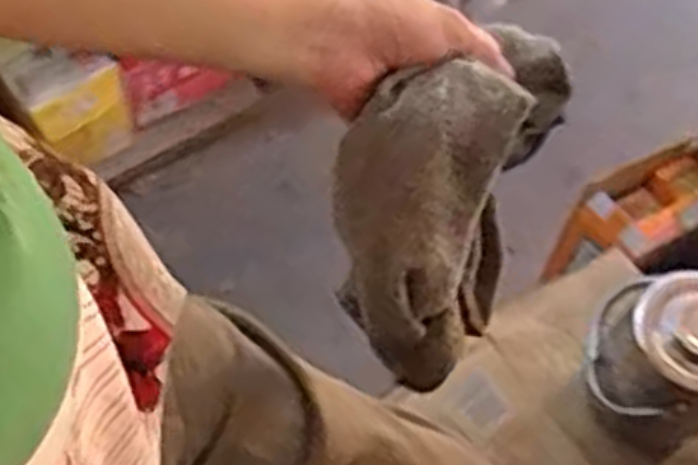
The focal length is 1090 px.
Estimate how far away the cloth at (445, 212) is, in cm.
59.0
